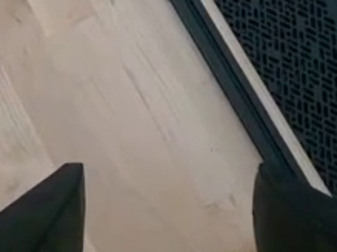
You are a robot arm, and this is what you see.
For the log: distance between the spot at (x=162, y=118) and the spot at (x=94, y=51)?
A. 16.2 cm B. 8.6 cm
B
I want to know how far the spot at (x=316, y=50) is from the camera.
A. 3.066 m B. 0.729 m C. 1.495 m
B
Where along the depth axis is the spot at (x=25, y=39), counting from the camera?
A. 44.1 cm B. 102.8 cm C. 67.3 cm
A
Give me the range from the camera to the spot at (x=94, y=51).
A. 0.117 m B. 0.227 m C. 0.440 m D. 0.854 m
C
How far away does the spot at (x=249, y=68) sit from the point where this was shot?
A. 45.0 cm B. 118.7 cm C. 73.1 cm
A
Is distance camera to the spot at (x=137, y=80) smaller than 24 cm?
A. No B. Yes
A
